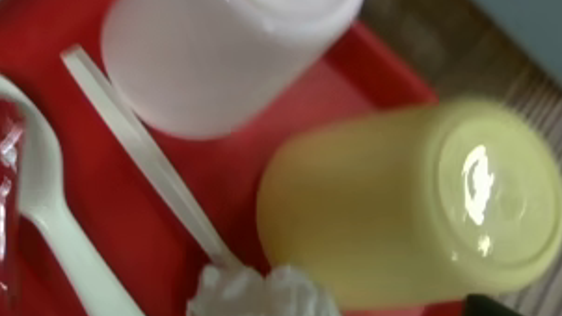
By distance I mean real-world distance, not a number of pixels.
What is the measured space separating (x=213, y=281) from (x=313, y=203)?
0.148ft

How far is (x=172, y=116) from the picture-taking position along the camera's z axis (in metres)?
0.216

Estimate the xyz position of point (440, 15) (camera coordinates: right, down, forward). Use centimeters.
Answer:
(7.7, -7.0, 31.0)

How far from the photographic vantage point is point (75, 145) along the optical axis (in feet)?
0.705

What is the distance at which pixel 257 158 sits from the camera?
24.8 centimetres

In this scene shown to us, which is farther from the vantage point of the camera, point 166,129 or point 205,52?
point 166,129

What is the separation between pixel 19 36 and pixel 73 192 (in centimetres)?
6.3

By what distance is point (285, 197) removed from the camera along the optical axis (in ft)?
0.731

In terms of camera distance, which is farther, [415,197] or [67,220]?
[67,220]

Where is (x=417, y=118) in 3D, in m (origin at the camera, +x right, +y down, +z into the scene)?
(0.039, -0.012, 0.188)

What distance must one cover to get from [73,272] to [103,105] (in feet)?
0.207

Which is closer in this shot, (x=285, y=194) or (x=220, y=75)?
(x=220, y=75)

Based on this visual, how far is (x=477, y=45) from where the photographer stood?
1.039 ft

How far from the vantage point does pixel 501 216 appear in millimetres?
185

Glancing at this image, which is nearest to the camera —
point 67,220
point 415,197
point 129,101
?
point 415,197

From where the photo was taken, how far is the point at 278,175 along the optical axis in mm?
233

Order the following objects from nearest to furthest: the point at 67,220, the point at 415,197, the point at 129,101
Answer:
the point at 415,197, the point at 67,220, the point at 129,101

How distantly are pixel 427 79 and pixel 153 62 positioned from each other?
0.496ft

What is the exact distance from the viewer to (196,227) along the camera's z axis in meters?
0.225

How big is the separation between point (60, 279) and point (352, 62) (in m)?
0.152

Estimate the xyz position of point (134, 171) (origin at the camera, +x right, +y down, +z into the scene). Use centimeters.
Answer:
(-5.5, 0.5, 22.4)

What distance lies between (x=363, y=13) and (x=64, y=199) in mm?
166

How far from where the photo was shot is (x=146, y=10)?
7.26 inches
